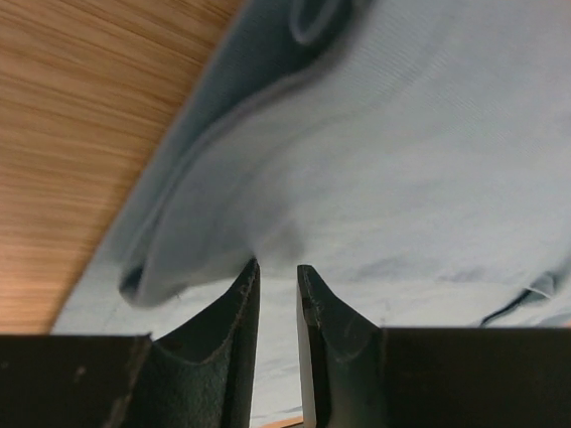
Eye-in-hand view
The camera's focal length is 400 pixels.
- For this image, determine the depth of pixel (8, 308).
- approx. 12.3 cm
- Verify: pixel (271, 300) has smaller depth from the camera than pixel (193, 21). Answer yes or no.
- no
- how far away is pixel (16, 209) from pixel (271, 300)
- approx. 11.0 cm
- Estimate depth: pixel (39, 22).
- approx. 6.8 cm
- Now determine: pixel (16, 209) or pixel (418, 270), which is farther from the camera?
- pixel (418, 270)
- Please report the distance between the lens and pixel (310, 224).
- approx. 14.1 cm
